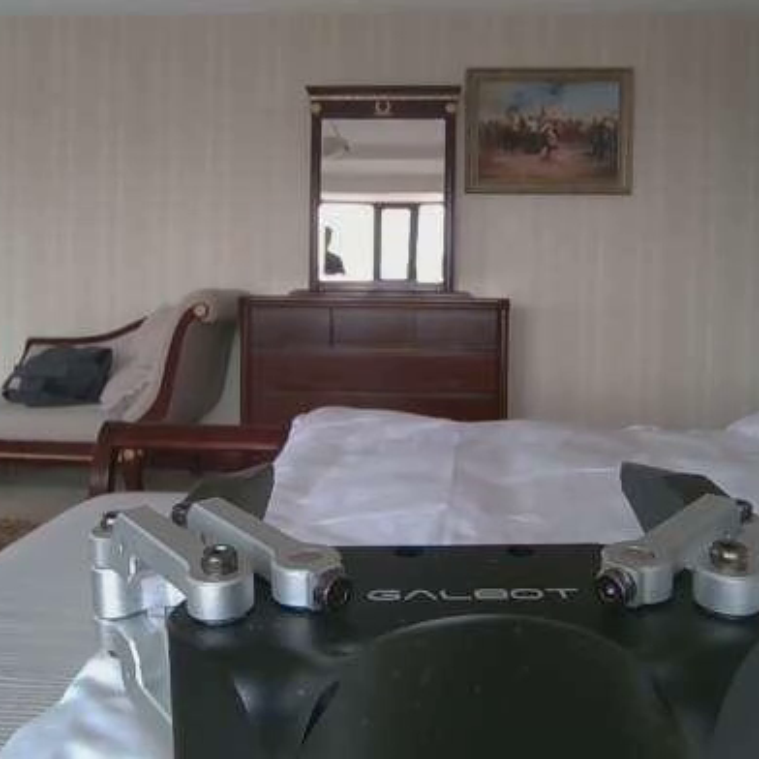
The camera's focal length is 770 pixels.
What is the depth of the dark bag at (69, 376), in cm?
343.0
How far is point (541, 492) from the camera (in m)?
1.11
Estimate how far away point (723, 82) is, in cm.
365.7
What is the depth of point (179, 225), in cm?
376.7
